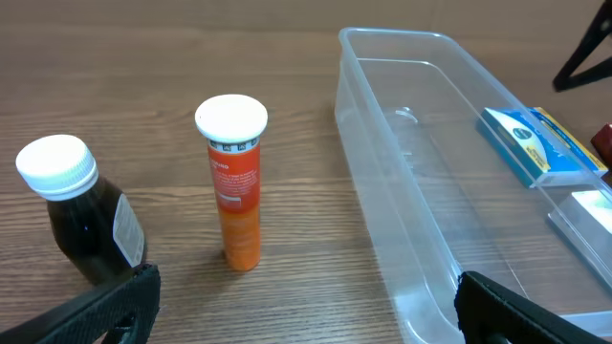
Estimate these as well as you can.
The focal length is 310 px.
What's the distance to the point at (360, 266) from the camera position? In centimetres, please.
Roughly 25.0 cm.
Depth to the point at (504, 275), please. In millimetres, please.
Roughly 256 mm.
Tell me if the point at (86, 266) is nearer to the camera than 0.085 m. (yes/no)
No.
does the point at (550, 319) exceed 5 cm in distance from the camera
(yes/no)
Yes.
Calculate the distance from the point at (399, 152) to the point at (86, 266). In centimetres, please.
Roughly 20.6 cm.
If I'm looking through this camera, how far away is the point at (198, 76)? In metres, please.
Roughly 0.428 m.
